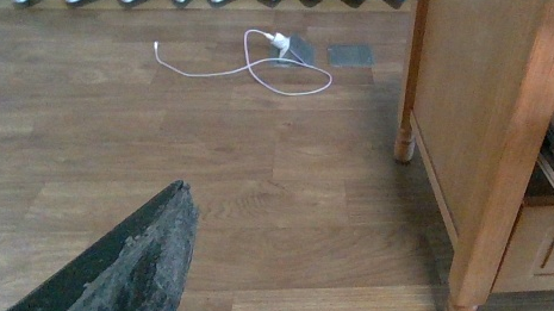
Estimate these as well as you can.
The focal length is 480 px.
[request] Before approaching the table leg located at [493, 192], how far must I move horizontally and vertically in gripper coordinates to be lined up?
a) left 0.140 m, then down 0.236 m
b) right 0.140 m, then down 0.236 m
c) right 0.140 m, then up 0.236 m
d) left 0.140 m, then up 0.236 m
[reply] b
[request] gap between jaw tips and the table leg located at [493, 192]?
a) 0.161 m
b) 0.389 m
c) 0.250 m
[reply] b
